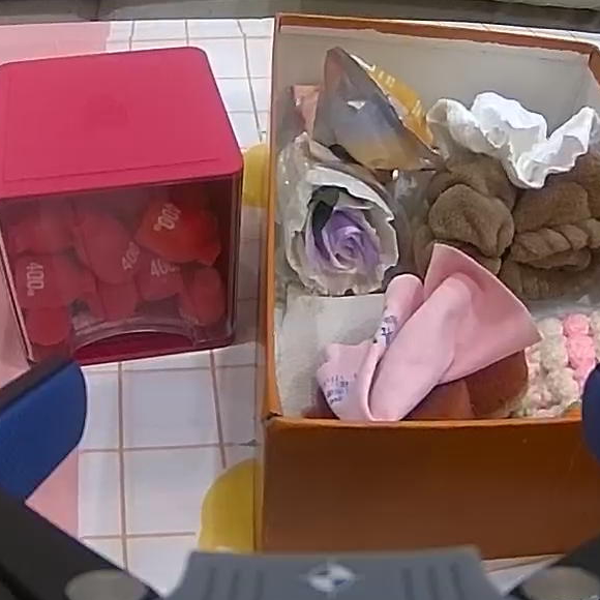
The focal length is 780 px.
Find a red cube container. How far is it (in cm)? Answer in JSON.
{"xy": [112, 201], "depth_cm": 33.8}
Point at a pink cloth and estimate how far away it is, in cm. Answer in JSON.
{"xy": [430, 335], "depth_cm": 31.8}
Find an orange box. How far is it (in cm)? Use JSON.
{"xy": [515, 484], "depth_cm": 27.1}
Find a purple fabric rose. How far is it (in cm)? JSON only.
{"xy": [342, 236], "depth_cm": 39.7}
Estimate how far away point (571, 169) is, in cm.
37.8
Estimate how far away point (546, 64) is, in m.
0.49
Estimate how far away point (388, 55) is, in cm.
48.2
